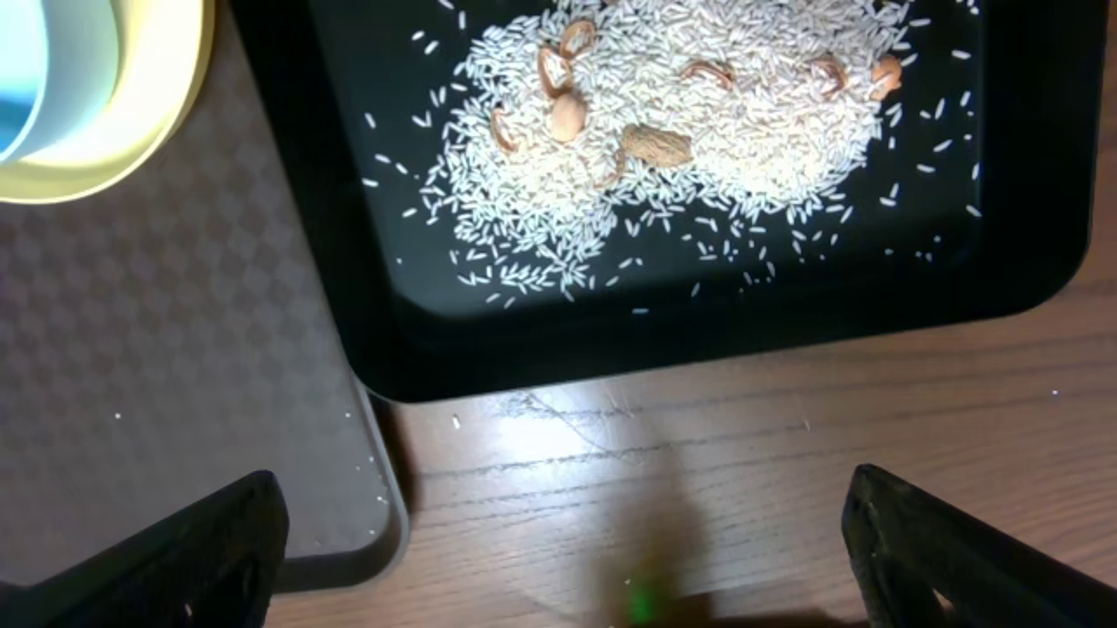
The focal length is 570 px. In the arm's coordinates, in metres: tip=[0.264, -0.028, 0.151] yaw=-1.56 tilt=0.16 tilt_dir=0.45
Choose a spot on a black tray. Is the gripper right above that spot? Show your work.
Black tray: pixel (440, 346)
Spot straight below the gripper: (581, 287)
Gap right in the image: about -0.064 m
Gap up in the image: about -0.029 m
Image right, in the arm's axes = (cos(yaw), sin(yaw)) = (cos(-1.56), sin(-1.56)) = (0.011, -1.000)
Image up, in the arm's axes = (-sin(yaw), cos(yaw)) = (1.000, 0.011)
Move = gap right * image right + gap up * image up = -0.064 * (0.011, -1.000) + (-0.029) * (1.000, 0.011) = (-0.030, 0.064) m
Target = tip + move = (0.264, -0.028) + (-0.030, 0.064) = (0.234, 0.036) m
Distance to move = sqrt((-0.030)^2 + 0.064^2) = 0.071 m
Lined up (within 0.02 m)? 0.071 >= 0.02, so no
